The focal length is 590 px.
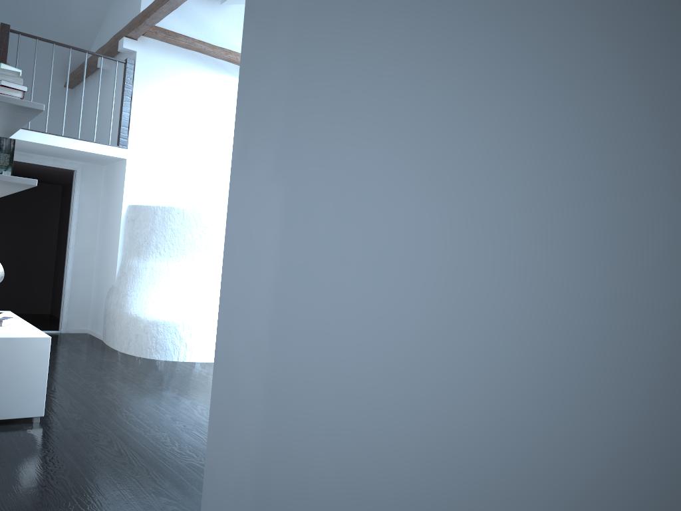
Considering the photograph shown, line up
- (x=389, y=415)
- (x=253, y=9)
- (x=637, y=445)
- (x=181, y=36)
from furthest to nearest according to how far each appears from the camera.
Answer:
1. (x=181, y=36)
2. (x=253, y=9)
3. (x=389, y=415)
4. (x=637, y=445)

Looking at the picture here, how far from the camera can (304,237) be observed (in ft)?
2.31

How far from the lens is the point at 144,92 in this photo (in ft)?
22.5

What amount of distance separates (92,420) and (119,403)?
0.47 metres

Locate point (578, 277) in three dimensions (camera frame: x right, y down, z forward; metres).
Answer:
(0.17, 0.02, 0.42)

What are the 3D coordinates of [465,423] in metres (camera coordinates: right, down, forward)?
(0.10, 0.14, 0.49)

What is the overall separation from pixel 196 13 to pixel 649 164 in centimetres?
766

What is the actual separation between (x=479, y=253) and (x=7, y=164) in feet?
11.8

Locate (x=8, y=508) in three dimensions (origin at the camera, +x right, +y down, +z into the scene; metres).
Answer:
(-1.31, 1.00, 2.32)

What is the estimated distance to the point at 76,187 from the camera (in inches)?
286

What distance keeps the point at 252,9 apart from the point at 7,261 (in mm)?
9261

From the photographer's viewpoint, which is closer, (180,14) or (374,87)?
(374,87)

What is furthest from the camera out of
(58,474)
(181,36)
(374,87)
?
(181,36)

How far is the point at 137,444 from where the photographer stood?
3243mm

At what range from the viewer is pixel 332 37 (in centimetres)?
69

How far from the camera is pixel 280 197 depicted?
0.75 meters

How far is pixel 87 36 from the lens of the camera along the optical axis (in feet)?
27.0

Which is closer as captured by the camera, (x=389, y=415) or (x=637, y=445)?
(x=637, y=445)

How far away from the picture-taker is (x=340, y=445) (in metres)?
0.62

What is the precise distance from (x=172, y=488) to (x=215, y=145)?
539 centimetres

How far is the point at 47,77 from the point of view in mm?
8788

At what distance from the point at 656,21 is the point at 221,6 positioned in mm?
7800

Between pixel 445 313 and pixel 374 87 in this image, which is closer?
pixel 445 313
